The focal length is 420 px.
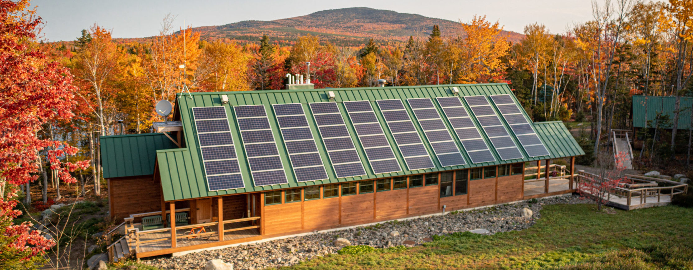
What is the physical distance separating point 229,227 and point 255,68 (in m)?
42.7

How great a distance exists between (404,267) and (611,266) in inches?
237

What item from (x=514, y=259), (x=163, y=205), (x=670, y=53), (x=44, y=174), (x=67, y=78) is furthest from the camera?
(x=670, y=53)

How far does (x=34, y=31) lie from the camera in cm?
1218

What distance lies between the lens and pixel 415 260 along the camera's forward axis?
13586 mm

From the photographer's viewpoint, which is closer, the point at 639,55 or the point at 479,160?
the point at 479,160

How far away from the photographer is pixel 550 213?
19078 mm

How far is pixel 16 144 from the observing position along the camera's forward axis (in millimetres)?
10594

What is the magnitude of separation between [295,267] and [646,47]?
42.1 metres

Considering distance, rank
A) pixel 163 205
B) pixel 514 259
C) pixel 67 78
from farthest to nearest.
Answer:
pixel 163 205 > pixel 514 259 > pixel 67 78

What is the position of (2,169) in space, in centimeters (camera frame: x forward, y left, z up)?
(1087, 895, -90)

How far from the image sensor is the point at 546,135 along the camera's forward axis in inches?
830

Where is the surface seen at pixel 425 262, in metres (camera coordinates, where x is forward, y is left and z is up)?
(13.41, -2.53, -4.09)

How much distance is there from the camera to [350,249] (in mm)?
14898

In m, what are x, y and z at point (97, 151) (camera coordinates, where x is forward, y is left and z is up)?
(33.00, 19.62, -1.30)

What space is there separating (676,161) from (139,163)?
118 feet

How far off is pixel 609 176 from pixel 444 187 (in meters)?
8.13

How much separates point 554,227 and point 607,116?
3524 cm

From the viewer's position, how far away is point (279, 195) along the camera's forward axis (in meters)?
15.8

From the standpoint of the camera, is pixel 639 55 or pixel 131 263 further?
pixel 639 55

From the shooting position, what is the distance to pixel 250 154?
16016mm

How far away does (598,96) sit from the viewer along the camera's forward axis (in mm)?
34750

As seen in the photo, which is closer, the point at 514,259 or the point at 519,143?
the point at 514,259
